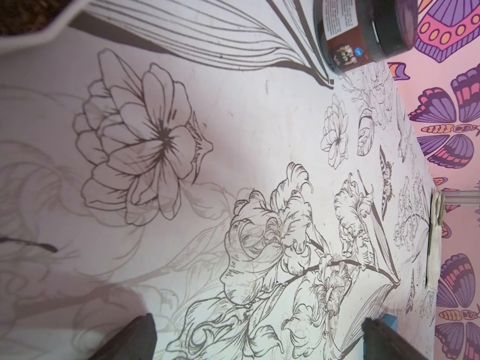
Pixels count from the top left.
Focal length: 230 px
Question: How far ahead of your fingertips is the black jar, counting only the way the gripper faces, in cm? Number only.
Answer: 13.9

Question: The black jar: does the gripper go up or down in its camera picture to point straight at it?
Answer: up

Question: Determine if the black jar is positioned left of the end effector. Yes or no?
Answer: no

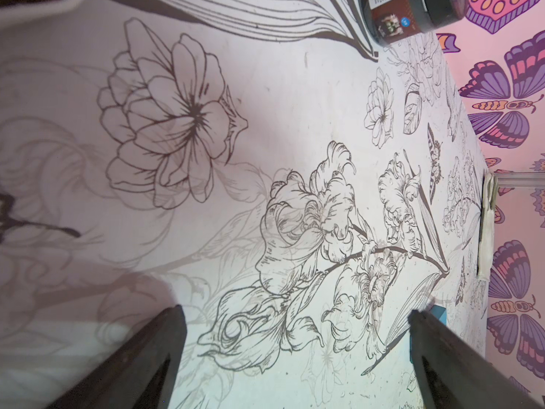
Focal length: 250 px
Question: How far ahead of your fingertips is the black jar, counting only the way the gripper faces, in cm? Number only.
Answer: 13.9

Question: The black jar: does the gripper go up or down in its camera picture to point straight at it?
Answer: up

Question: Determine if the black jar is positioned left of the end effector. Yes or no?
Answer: no

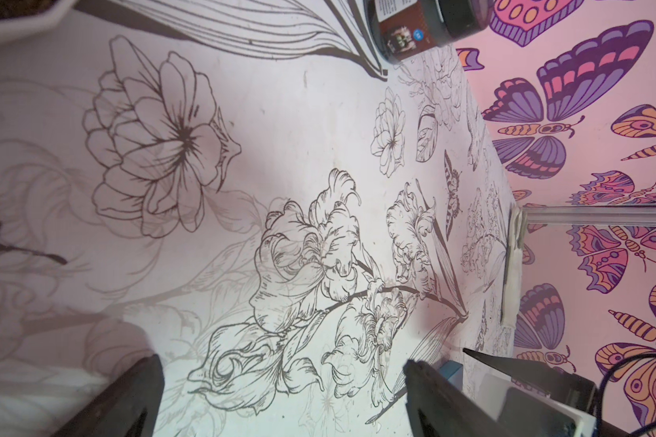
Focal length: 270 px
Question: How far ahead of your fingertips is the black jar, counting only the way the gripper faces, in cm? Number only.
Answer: 13.7

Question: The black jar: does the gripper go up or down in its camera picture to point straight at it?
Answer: up

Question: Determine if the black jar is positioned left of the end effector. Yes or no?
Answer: no

